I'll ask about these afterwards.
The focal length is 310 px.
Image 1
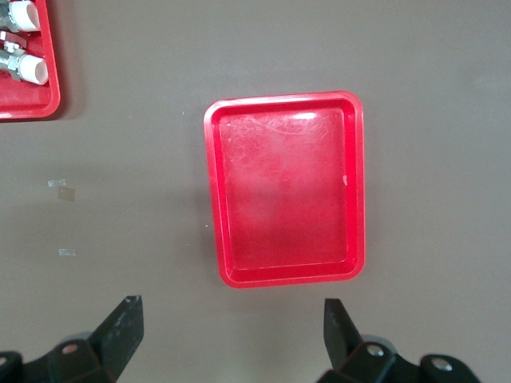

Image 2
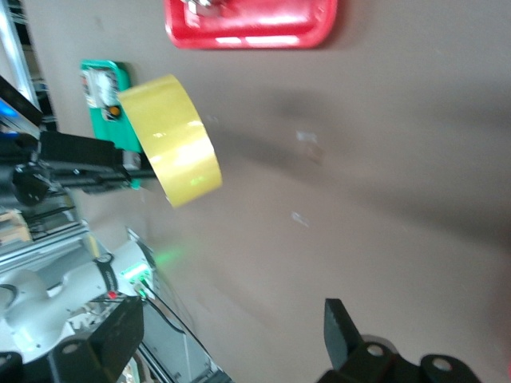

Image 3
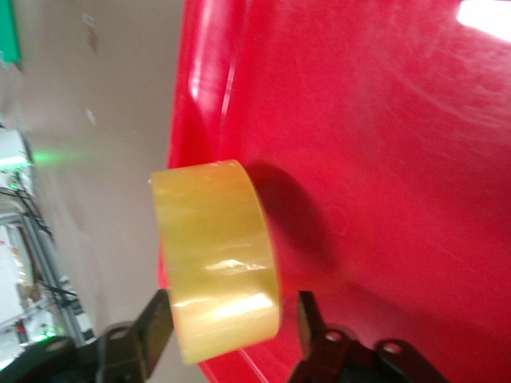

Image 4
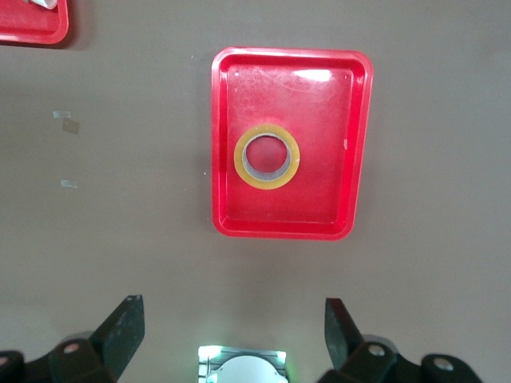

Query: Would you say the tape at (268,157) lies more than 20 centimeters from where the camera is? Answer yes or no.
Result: yes
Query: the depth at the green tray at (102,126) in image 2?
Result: About 94 centimeters from the camera.
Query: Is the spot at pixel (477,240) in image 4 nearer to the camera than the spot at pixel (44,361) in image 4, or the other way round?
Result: That's the spot at pixel (44,361) in image 4.
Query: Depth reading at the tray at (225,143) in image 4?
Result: Roughly 56 centimeters.
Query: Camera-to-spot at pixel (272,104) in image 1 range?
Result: Estimated at 51 centimeters.
